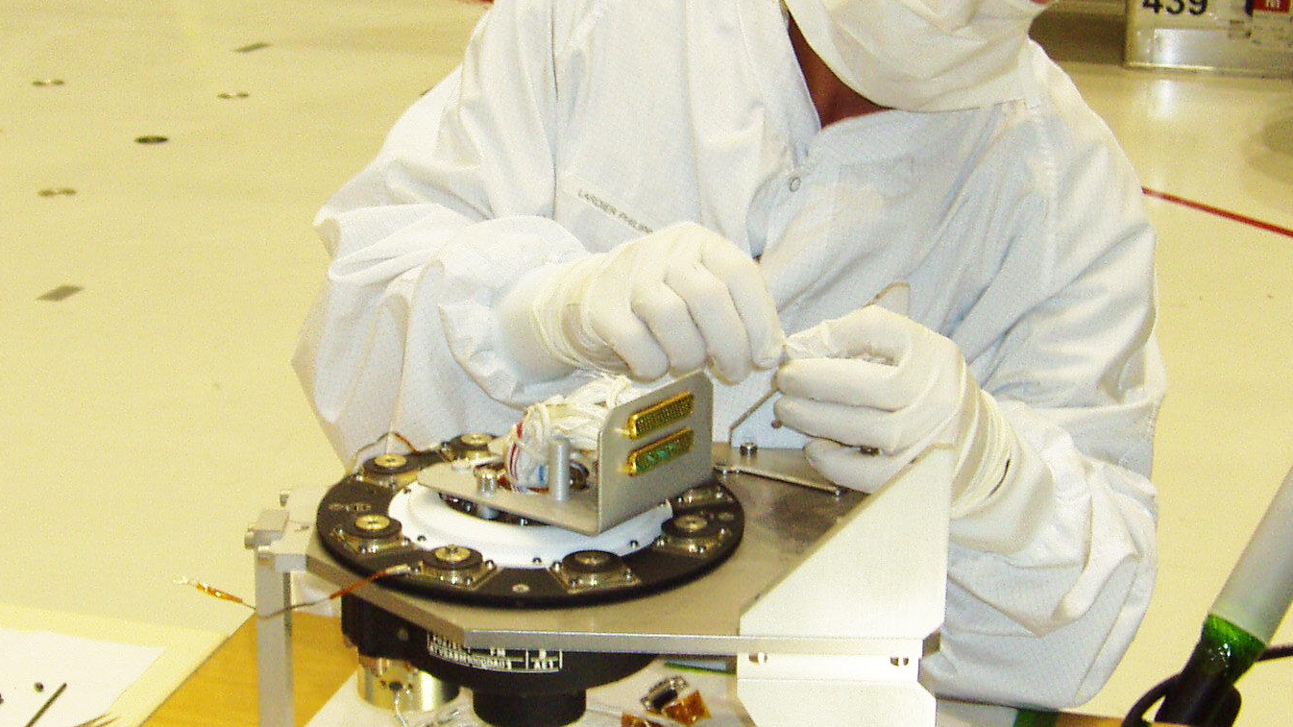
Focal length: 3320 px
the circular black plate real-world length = 24 centimetres
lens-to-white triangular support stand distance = 195 centimetres
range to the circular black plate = 192 centimetres
